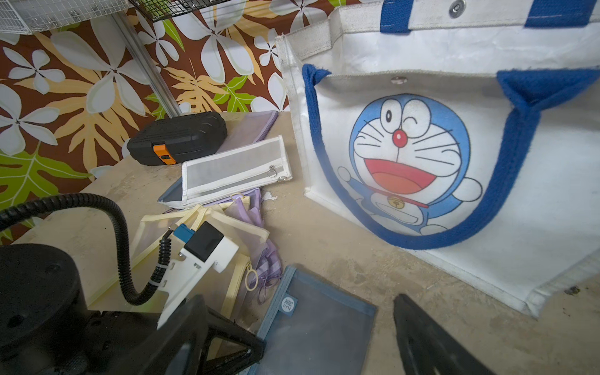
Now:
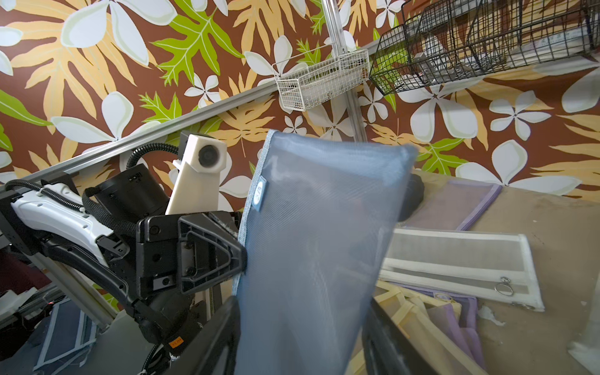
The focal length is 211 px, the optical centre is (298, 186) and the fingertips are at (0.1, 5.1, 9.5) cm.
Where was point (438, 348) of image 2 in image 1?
[229, 228]
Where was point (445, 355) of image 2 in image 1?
[231, 230]
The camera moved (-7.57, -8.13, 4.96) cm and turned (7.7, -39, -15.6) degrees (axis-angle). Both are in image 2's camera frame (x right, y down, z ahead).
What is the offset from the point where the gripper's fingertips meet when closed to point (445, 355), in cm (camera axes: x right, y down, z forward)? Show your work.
Same point in image 1: (231, 230)
Lens distortion: small, but non-square pixels can throw off triangulation
Depth by eye ≈ 24.2 cm
Right of the camera ≈ 16.9 cm
Down from the camera ≈ 18.1 cm
Offset = (right, down, depth) - fingertips = (16.9, 18.1, 24.2) - (0.1, 5.1, 9.5) = (16.8, 13.0, 14.7) cm
Between the fingers? no
